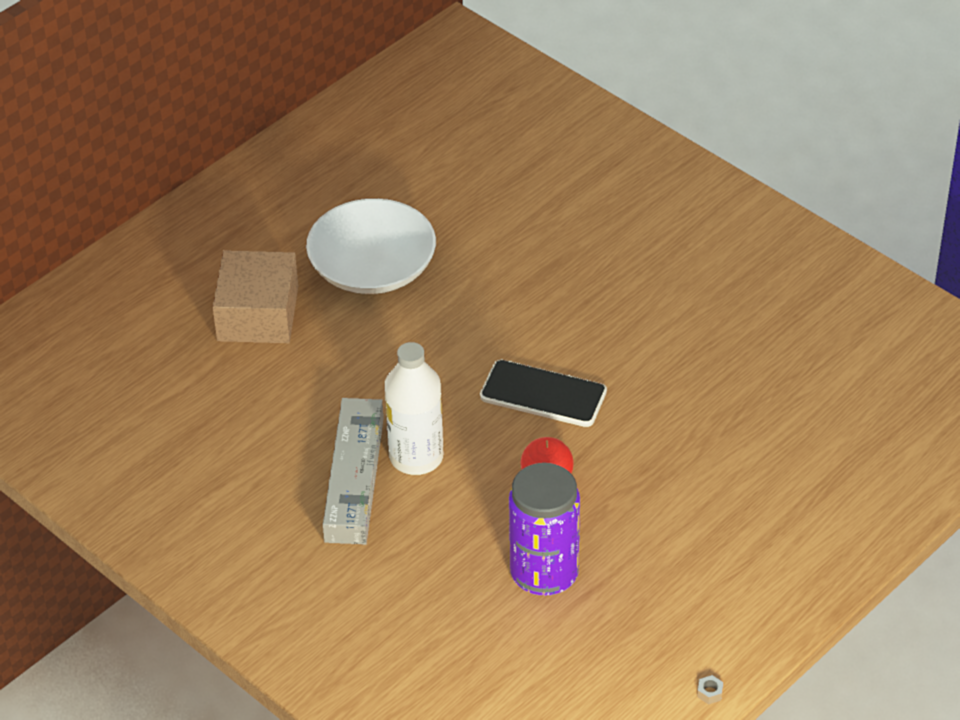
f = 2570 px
The phone seen at x=543, y=393 and pixel x=914, y=157: which one is nearer to the camera? The phone seen at x=543, y=393 is nearer the lens.
The bowl seen at x=371, y=245 and pixel x=926, y=227: which one is nearer to the camera? The bowl seen at x=371, y=245 is nearer the lens.
How far would I have to move to get from the phone seen at x=543, y=393 to the bowl seen at x=371, y=245 in a straight line (m)? A rough figure will do. Around 0.3 m.
Determine the distance from pixel x=370, y=689 to the box seen at x=353, y=471. I need it in m. A rough figure will do. It comes to 0.3 m.
Depth estimate for the box seen at x=353, y=471, please. I need it in m. A rough figure will do. It's 3.0 m away.
